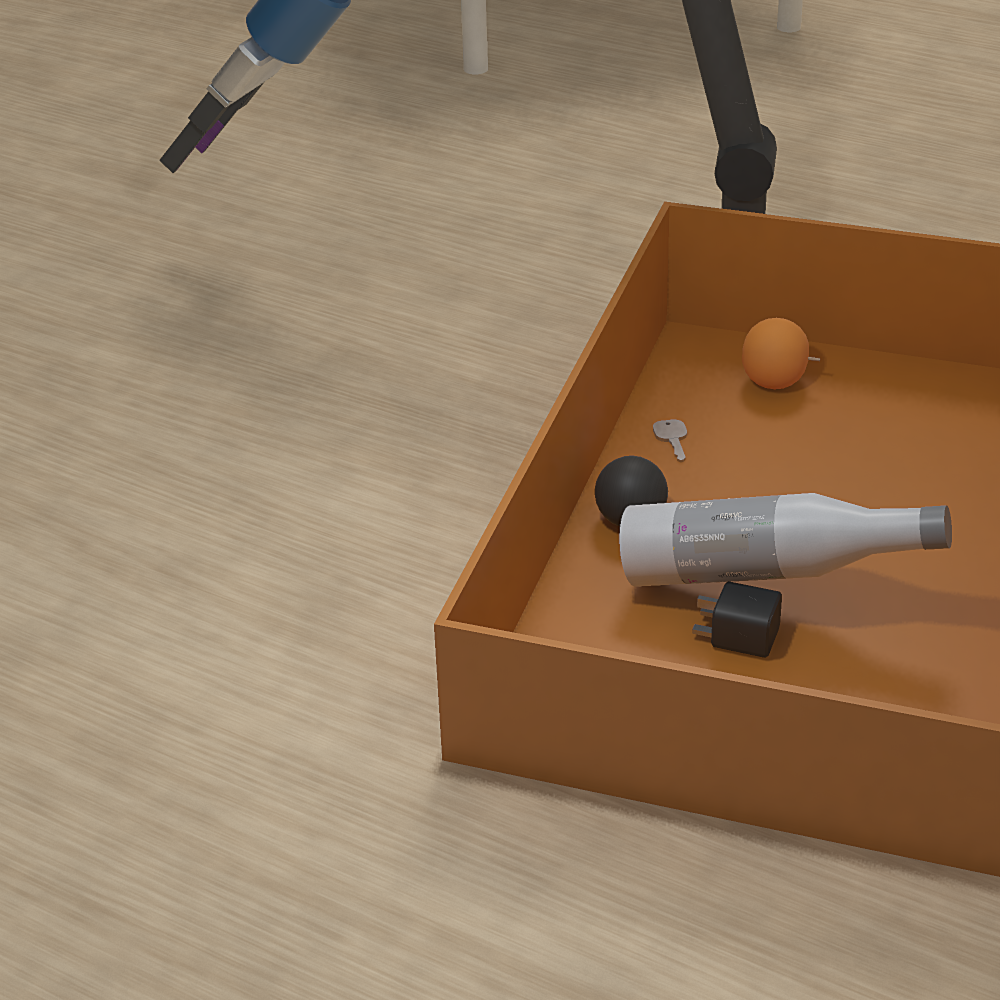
Query: How much farther from the camera is the key @ (671,435) than the point at (258,811)?
Result: 0.33 m
Query: What's the range from the camera to the plug @ (742,618)?
Result: 1.39 m
Query: What is the distance between the bottle @ (767,537) and the point at (735,396), measured point to point?
Result: 0.32 m
Query: What depth does the camera see the ball @ (629,486) at?
Result: 1.50 m
Query: What's the camera depth reading for the bottle @ (767,537)?
Result: 1.39 m
